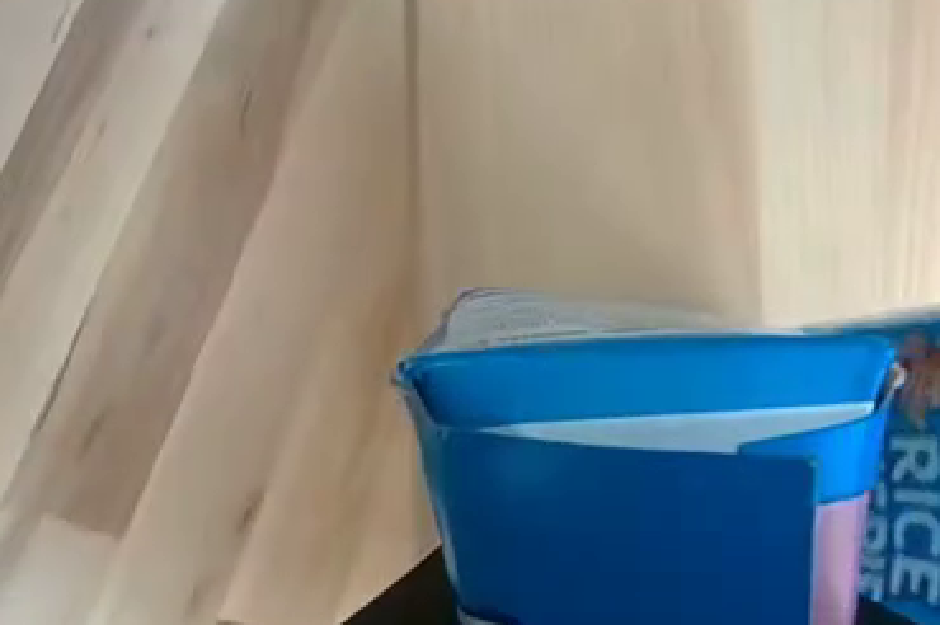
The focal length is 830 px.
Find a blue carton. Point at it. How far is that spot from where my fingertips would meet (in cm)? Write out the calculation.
Where the fingertips would meet: pixel (614, 562), depth ≈ 10.9 cm
Blue carton: pixel (651, 461), depth ≈ 6.3 cm
Forward = object depth − fingertip depth = 6.3 − 10.9 = -4.6 cm
Right of the fingertips ≈ -0.2 cm
Down from the fingertips ≈ -1.6 cm
Distance = √(forward² + right² + down²) = √((-4.6)² + (-0.2)² + (-1.6)²) = 4.9 cm
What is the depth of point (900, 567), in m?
0.148
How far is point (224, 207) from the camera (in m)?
0.333
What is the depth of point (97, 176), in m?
0.315
